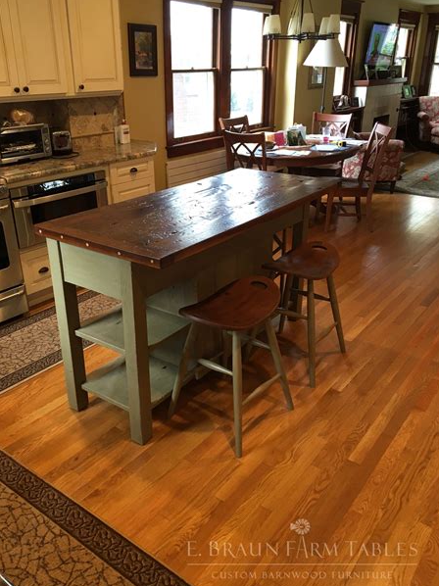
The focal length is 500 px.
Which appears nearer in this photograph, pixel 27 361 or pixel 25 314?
pixel 27 361

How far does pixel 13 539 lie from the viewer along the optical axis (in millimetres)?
1724

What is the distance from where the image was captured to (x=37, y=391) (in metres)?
2.53

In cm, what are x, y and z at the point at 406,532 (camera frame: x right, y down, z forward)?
(66, 85, 177)

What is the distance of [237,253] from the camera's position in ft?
7.92

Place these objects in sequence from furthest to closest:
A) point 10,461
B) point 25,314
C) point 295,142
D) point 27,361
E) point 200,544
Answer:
point 295,142 > point 25,314 > point 27,361 > point 10,461 > point 200,544

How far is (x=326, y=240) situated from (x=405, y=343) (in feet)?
6.49

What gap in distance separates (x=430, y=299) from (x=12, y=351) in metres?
2.79

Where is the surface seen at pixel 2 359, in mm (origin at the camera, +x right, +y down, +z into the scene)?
(-1229, 374, 2797)

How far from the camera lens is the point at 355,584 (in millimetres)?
1594

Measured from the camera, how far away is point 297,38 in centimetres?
482

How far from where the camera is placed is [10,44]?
10.0 ft

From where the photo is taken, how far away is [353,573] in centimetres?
163

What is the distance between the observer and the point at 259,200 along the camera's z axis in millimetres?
2425

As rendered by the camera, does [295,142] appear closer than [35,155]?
No

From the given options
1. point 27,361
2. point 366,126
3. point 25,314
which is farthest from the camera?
point 366,126

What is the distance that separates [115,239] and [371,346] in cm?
174

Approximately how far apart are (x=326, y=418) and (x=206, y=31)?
13.9 feet

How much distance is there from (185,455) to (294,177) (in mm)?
1663

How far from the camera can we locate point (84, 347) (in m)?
2.93

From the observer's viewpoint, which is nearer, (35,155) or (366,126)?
(35,155)

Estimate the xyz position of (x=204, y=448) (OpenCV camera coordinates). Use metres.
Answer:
(-0.07, 0.67, 2.15)

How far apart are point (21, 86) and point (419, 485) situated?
10.4 feet
